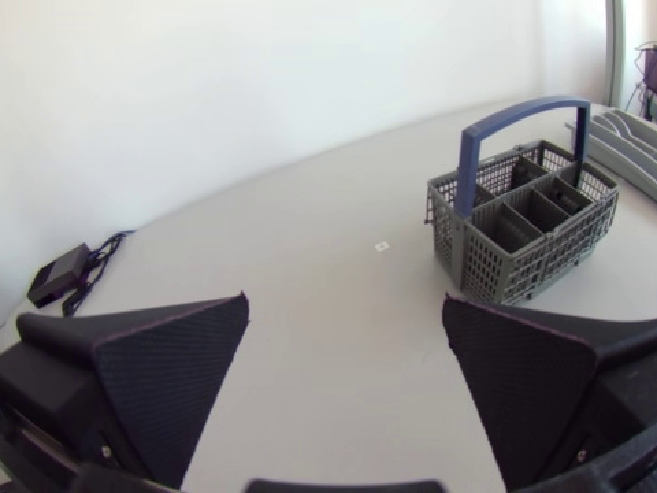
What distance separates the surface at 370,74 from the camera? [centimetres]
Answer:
approx. 66.4 centimetres
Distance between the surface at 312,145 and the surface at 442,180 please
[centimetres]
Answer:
approx. 46.2 centimetres
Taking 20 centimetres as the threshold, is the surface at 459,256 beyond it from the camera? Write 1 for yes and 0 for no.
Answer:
1
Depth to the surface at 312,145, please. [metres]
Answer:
approx. 0.739 metres
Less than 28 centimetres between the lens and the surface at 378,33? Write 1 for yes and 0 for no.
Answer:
0
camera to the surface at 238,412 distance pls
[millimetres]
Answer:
approx. 315 millimetres
